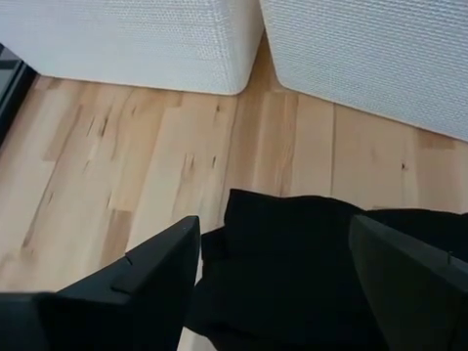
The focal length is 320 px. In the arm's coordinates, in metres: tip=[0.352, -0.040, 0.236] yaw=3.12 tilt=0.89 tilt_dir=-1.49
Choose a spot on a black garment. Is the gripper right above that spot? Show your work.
Black garment: pixel (279, 299)
Going straight down, the gripper lands at: (285, 307)
Offset right in the picture ≈ -0.004 m
Offset up in the picture ≈ 0.005 m
Picture right, in the arm's axes = (cos(yaw), sin(yaw)) = (cos(3.12), sin(3.12)) = (-1.000, 0.022)
Picture up, in the arm's axes = (-sin(yaw), cos(yaw)) = (-0.022, -1.000)
Move = offset right × picture right + offset up × picture up = -0.004 × (-1.000, 0.022) + 0.005 × (-0.022, -1.000) = (0.004, -0.005) m
Goal = tip + move = (0.352, -0.040) + (0.004, -0.005) = (0.356, -0.045) m
Distance to move = √(0.004² + (-0.005)²) = 0.006 m
Lined up (within 0.02 m)? 0.006 < 0.02, so yes
